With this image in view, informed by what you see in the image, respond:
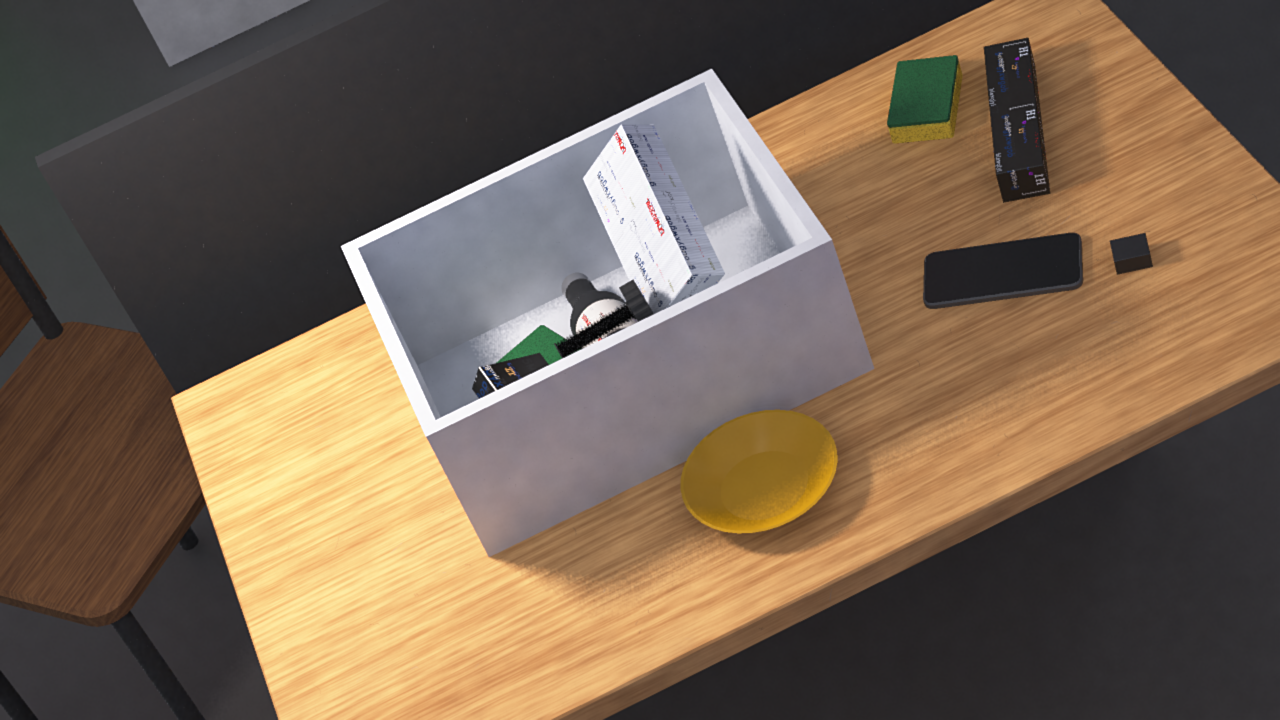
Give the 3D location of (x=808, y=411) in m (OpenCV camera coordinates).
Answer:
(0.157, 0.048, 2.344)

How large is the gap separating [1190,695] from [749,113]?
91.3 cm

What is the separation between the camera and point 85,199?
259.1 centimetres

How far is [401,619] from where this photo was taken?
2311 millimetres

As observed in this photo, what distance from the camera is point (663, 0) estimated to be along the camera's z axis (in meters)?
2.689

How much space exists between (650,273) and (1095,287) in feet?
1.360

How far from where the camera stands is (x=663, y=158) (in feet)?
7.793

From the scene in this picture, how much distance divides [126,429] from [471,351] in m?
0.900

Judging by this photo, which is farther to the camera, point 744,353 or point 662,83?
point 662,83

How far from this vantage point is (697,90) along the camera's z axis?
2.455 meters

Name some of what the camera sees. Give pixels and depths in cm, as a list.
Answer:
- phone [1003,270]: 238.5 cm
- block [1131,253]: 233.8 cm

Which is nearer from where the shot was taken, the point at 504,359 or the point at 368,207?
the point at 504,359

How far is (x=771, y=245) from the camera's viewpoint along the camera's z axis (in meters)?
2.512

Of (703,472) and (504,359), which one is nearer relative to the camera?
(703,472)

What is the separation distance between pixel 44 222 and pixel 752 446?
2443 millimetres

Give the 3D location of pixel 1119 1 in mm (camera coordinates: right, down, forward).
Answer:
(764, -571, 4016)

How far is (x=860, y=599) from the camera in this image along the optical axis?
332.6cm

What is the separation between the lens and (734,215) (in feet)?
8.398
